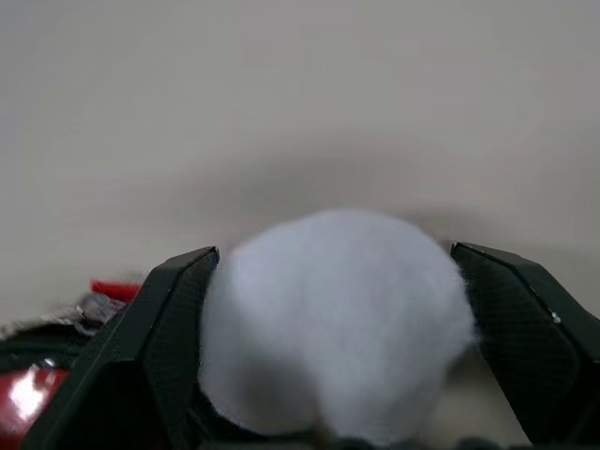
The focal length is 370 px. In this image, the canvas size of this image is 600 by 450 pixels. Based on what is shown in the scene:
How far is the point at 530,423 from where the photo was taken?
0.227ft

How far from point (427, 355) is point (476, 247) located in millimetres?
31

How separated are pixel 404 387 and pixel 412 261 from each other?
0.081 feet

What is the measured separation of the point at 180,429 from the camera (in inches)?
2.62

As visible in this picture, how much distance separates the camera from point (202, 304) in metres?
0.09

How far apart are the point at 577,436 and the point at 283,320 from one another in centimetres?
5.4

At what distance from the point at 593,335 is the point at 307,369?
0.05m

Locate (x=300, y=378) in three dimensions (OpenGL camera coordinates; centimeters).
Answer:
(0.1, -3.1, -7.4)

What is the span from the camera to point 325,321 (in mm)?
73

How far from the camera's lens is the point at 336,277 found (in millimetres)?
76

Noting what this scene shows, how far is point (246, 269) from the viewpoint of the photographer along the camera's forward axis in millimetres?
84

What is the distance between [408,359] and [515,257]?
0.03 meters

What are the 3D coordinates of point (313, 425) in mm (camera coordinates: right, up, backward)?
(3, -40, -73)

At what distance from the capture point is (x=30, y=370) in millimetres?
107

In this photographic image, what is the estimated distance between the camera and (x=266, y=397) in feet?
0.25

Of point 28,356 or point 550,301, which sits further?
point 28,356

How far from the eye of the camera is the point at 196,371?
0.08 m

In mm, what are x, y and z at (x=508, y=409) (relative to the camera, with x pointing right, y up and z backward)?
(49, -42, -85)

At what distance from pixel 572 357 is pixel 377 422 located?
1.37 inches

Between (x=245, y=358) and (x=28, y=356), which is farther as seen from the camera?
(x=28, y=356)
